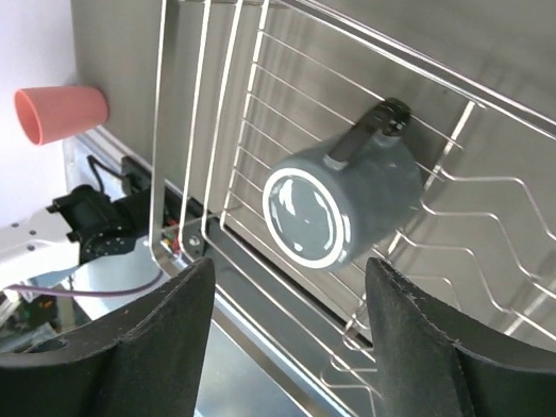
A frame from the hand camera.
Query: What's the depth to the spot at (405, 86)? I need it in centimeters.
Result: 31.7 centimeters.
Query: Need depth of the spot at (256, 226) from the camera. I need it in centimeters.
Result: 50.0 centimeters.
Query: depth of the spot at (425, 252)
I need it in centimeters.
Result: 35.7 centimeters.
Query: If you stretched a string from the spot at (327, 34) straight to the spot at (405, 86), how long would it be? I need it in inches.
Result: 3.2 inches.
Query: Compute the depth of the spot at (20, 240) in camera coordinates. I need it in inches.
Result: 18.6 inches.
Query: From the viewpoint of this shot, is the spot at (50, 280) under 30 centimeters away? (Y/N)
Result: N.
